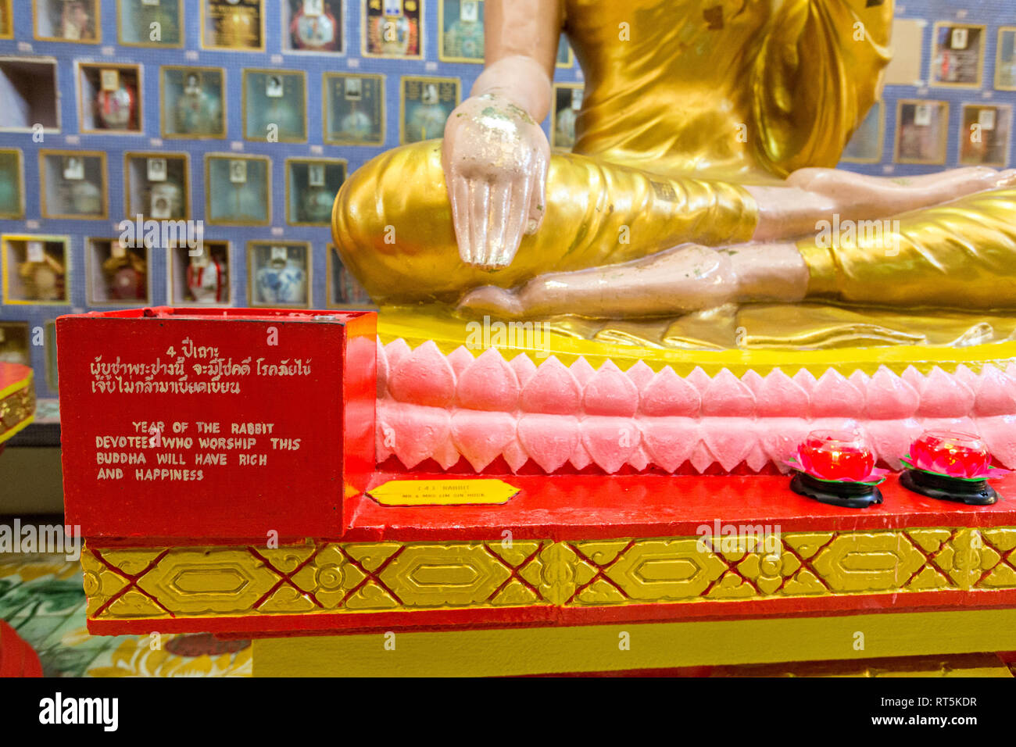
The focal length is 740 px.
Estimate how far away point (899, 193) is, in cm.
98.6
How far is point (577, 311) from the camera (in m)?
0.872
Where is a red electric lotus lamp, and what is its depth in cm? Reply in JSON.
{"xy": [951, 469], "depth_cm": 75.7}
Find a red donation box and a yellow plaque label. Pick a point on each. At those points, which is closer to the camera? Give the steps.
Red donation box: pixel (216, 423), depth ≈ 61.8 cm
Yellow plaque label: pixel (442, 492), depth ≈ 73.8 cm
Compare the depths: 61.8 < 73.8
Answer: red donation box
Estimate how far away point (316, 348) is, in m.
0.616
